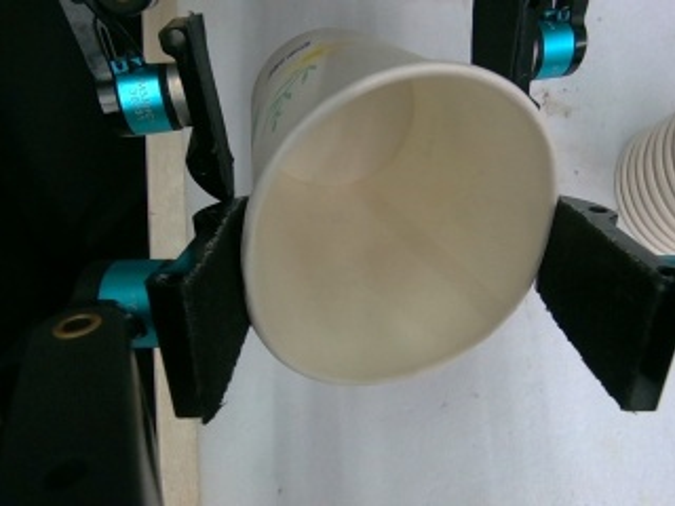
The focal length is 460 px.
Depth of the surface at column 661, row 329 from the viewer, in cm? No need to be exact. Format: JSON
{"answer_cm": 7}
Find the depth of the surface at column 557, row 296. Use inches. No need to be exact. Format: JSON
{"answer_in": 4}
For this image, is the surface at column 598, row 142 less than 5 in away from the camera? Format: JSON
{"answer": false}
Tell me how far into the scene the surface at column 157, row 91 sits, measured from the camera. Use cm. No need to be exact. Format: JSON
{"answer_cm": 11}
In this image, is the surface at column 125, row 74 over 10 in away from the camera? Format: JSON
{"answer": false}
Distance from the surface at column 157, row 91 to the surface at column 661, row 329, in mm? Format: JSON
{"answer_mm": 111}
